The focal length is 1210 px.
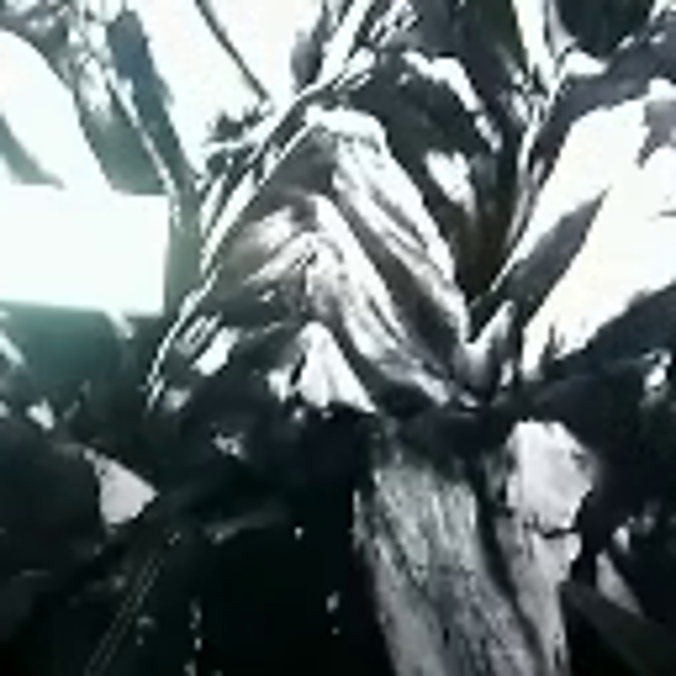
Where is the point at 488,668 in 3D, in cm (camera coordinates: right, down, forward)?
(4.7, 10.2, 36.9)

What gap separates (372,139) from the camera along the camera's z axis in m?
0.337

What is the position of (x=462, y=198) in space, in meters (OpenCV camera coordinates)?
(0.034, -0.038, 0.339)

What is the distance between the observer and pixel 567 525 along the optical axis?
358 millimetres

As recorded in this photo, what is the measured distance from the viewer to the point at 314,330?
350 millimetres

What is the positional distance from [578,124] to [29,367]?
0.559 ft

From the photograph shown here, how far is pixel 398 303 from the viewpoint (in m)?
0.347

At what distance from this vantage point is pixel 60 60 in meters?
0.337

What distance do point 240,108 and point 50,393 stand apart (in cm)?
10.1

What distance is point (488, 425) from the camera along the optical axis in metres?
0.353

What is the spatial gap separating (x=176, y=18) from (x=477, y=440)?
0.145 m

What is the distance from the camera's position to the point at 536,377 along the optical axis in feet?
1.145

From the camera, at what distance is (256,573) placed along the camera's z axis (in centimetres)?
36.7

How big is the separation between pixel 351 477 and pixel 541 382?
0.062m

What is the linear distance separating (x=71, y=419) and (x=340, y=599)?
0.324 feet

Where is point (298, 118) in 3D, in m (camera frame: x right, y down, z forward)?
(-0.011, -0.060, 0.337)

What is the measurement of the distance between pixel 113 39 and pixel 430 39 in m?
0.086

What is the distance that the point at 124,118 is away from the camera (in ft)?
1.115
